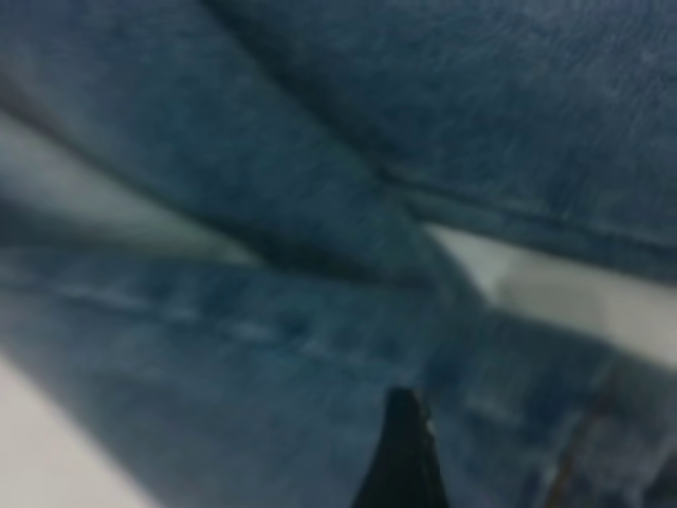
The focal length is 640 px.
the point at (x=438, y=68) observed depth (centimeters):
20.1
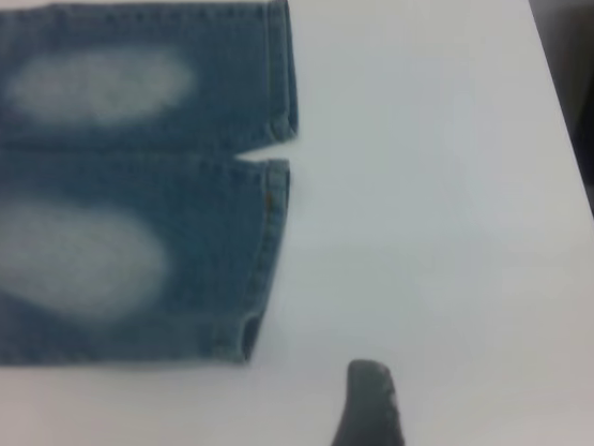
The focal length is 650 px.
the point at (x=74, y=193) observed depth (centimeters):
52.7
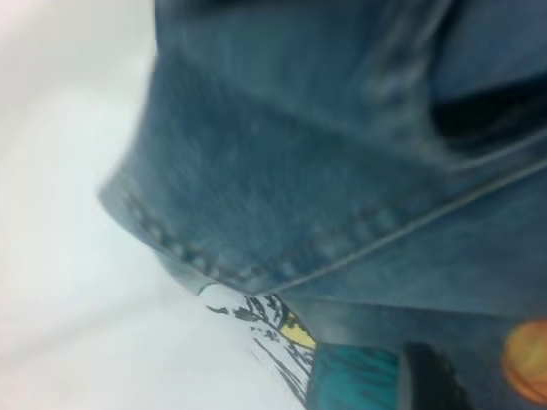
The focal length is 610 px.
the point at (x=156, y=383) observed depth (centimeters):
25.8
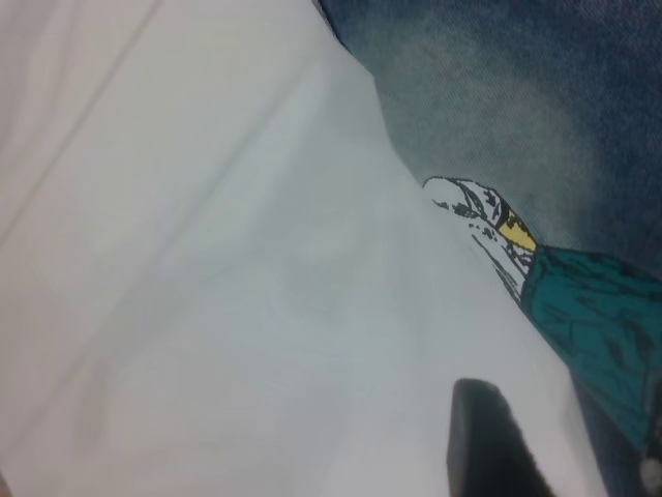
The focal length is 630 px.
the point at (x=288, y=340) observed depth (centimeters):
28.2
